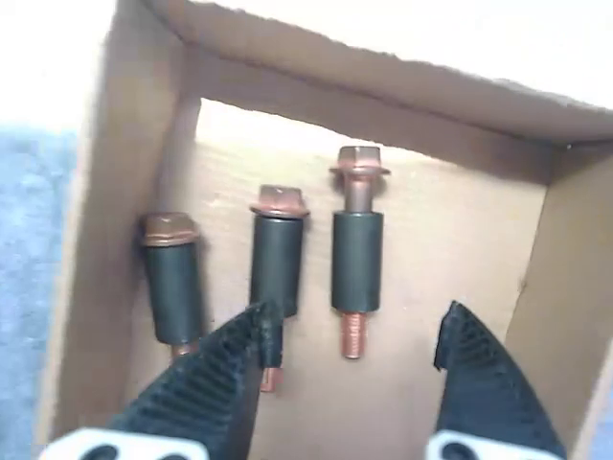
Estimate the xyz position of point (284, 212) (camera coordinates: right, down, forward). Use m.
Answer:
(-0.011, -0.006, 0.139)

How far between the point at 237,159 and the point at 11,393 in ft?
0.41

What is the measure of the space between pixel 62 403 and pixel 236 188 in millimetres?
84

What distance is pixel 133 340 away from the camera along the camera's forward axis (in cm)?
16.3

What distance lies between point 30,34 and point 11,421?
14.4 centimetres

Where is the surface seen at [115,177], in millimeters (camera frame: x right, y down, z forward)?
(-55, -14, 119)

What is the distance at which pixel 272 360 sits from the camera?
0.12 m

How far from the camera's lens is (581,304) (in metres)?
0.13

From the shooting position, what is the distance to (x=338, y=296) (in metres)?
0.15

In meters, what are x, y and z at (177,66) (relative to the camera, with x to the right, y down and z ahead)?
(-0.046, -0.053, 0.141)

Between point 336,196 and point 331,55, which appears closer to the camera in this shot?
point 331,55

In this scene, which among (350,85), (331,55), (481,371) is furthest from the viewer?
(350,85)

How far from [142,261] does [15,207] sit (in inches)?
1.94

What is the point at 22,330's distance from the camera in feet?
0.53

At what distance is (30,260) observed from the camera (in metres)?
0.16

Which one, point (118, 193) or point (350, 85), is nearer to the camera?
point (118, 193)

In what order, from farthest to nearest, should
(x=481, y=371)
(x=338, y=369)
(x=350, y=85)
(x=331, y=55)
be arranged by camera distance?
(x=338, y=369), (x=350, y=85), (x=331, y=55), (x=481, y=371)

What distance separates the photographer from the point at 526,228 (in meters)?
0.16

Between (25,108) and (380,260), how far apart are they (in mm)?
135

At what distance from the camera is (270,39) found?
11.8 centimetres

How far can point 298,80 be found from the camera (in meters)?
0.15

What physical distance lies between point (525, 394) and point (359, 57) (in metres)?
0.09

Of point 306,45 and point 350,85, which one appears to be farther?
point 350,85
